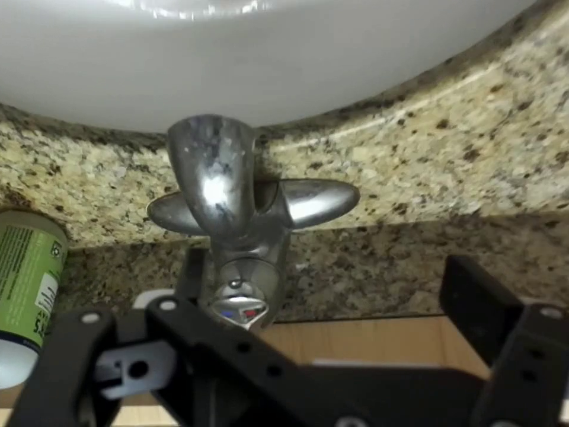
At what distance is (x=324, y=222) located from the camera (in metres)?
0.332

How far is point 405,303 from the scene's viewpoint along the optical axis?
0.322 metres

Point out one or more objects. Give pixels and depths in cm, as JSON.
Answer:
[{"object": "faucet handle", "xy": [239, 299], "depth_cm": 26.2}, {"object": "green bottle", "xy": [11, 273], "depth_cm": 30.3}, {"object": "metal faucet", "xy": [213, 178], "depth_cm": 21.0}]

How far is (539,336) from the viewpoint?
0.342 feet

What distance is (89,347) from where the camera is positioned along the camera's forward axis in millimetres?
93

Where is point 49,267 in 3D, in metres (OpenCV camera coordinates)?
(-0.186, 0.042, 0.330)

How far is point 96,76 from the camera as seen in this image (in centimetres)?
25.1

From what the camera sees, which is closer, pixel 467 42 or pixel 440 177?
pixel 467 42

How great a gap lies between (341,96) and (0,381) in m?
0.294

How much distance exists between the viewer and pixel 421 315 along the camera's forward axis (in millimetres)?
317

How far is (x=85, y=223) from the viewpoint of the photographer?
0.360m

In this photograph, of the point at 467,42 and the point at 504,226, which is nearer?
the point at 467,42

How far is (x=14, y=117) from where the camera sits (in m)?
0.269

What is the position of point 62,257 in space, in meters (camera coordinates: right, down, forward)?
(-0.187, 0.037, 0.353)

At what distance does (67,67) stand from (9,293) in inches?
6.54

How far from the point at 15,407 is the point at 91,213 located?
0.296m

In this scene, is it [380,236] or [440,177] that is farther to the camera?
[380,236]

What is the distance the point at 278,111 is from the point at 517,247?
20.7 centimetres
